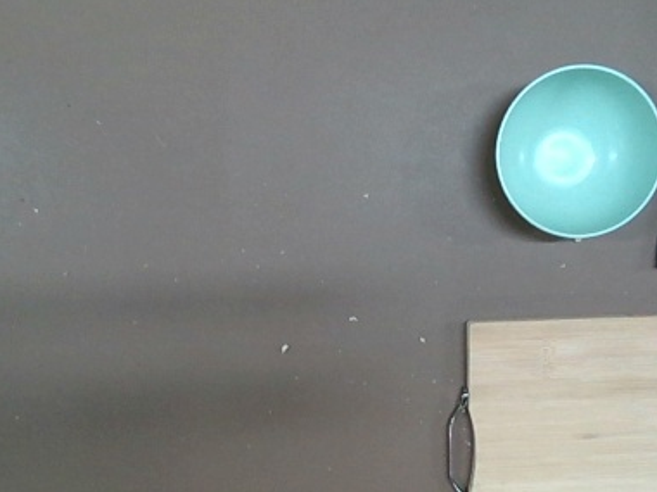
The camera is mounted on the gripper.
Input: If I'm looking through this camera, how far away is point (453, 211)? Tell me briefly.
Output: The photo places point (453, 211) at a depth of 57.6 centimeters.
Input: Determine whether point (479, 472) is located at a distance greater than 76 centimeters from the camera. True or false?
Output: false
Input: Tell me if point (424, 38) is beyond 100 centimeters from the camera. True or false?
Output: false
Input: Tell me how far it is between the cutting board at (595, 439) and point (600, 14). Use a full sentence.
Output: A straight line from the cutting board at (595, 439) to point (600, 14) would be 36.4 centimeters long.
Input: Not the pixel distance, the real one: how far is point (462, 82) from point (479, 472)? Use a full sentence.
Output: A straight line from point (462, 82) to point (479, 472) would be 34.1 centimeters long.
